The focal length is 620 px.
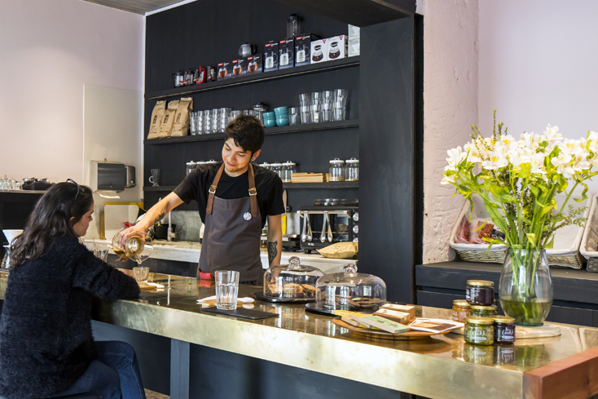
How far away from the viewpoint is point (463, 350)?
5.00 ft

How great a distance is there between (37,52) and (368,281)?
4567 millimetres

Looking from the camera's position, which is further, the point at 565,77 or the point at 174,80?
the point at 174,80

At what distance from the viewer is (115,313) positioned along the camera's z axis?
90.8 inches

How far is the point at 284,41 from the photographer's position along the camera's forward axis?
493 cm

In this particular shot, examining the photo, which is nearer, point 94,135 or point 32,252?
point 32,252

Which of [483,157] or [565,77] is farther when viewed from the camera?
[565,77]

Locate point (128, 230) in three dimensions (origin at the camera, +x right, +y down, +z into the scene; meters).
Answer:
(-0.70, 0.13, 2.54)

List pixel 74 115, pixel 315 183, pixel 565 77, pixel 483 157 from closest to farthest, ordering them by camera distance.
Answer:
1. pixel 483 157
2. pixel 565 77
3. pixel 315 183
4. pixel 74 115

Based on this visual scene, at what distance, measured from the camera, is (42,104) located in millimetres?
5505

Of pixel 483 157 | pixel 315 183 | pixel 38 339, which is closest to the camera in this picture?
pixel 483 157

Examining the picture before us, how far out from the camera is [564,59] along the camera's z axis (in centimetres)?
351

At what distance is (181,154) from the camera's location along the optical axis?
6.03 m

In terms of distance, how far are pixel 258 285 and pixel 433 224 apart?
1080 mm

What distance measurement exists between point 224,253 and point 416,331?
1738 mm

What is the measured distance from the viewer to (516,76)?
12.0 ft

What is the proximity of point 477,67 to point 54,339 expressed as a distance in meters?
2.82

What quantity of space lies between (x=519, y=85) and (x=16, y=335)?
295 centimetres

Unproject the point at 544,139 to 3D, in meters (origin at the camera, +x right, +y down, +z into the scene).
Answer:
(0.69, -0.17, 1.78)

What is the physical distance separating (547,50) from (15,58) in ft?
13.9

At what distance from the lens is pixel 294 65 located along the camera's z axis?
4858 millimetres

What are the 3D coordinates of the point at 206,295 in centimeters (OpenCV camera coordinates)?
(-36, 37, 241)

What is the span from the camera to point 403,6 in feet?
10.4
